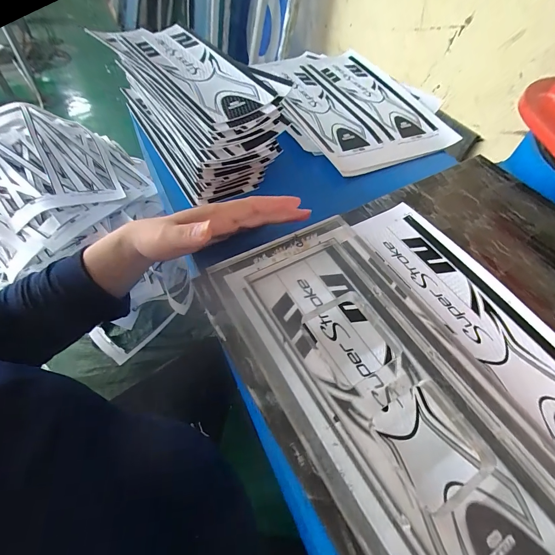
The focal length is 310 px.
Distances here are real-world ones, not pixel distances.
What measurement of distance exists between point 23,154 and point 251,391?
30.35 inches

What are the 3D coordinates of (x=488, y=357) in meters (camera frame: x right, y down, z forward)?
(0.186, 0.070, 0.273)

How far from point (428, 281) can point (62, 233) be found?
0.658m

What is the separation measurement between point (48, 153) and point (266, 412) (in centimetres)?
77.6

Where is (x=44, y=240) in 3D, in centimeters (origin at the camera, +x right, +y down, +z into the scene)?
(-45.5, -7.2, 60.8)

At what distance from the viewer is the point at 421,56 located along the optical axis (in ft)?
3.636

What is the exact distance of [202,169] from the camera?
1.179ft

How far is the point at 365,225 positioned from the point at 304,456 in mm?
245

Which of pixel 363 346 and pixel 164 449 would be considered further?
pixel 164 449

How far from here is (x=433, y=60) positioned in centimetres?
102.2

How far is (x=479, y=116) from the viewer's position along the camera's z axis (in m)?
0.939

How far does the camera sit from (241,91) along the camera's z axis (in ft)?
1.236

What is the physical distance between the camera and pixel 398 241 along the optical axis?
0.344 m

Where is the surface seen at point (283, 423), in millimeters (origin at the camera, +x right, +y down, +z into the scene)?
(4, 110, 233)

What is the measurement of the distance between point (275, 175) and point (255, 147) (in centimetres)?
6.7

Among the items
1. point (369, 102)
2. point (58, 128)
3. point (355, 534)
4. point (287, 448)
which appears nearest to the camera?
point (355, 534)

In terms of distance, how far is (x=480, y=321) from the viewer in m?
0.293

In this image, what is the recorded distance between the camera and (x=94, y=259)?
329 mm

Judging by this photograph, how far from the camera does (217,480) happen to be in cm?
47.6

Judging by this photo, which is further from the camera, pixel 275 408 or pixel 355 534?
pixel 275 408

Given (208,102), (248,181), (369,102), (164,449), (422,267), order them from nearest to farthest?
(422,267) → (208,102) → (248,181) → (164,449) → (369,102)

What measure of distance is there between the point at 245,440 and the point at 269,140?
445 millimetres
